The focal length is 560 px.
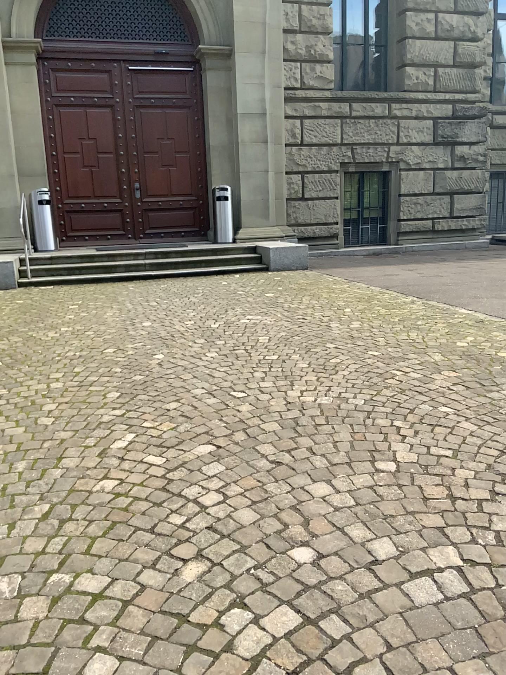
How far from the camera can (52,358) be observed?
4598mm

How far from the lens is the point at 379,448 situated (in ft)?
9.03

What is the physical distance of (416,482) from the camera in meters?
2.40

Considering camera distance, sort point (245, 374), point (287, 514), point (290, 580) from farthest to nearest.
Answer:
point (245, 374) > point (287, 514) > point (290, 580)

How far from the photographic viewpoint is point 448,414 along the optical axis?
10.4 ft

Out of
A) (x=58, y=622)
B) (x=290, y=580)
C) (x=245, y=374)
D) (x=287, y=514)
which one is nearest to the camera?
(x=58, y=622)

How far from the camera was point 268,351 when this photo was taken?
452 cm

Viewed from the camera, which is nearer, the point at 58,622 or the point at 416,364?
the point at 58,622

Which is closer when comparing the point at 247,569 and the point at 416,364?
the point at 247,569

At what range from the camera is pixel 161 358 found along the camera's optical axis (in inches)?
173

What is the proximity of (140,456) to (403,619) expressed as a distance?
4.94 feet

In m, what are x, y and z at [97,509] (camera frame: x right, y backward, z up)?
(-0.62, -2.27, -0.72)

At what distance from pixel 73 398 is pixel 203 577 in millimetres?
2061

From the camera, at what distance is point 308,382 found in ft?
12.3

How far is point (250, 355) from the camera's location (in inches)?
173

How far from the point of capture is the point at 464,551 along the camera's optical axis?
1933mm

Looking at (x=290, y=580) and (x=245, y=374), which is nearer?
(x=290, y=580)

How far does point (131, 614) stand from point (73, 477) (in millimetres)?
1009

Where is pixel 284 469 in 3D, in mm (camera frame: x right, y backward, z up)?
(149, -2564, -633)

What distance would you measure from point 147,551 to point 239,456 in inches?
32.0

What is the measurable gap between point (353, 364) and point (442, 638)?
8.79 ft

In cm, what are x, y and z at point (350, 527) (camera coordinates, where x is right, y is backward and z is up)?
(37, -209, -73)

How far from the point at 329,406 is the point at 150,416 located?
105 cm
